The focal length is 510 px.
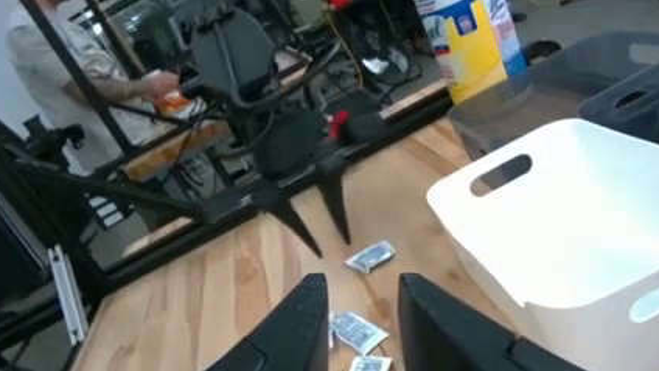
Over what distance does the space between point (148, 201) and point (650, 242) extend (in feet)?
2.157

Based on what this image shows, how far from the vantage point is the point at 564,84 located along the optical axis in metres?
0.572

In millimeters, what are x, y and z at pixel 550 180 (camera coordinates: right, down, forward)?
(183, -3, 422)

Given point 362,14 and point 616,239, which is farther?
point 362,14

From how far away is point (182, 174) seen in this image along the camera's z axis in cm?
181.9

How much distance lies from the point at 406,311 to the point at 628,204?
350 millimetres

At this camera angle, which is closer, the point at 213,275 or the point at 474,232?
the point at 474,232

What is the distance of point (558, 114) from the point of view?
56.7 cm

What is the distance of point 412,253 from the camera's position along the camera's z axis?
1.634 ft

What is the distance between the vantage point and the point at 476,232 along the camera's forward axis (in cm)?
42.0

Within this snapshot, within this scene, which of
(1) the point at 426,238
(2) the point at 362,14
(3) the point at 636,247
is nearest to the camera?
(3) the point at 636,247

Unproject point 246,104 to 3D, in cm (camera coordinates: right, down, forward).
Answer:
(-6.5, -6.2, 40.2)

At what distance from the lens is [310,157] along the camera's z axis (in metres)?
0.471

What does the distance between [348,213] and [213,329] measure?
219 millimetres

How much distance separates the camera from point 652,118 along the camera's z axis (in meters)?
0.445

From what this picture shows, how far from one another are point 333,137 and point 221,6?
0.514 feet

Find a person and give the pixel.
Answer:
(38, 56)

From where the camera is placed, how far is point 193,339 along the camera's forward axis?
0.546 m
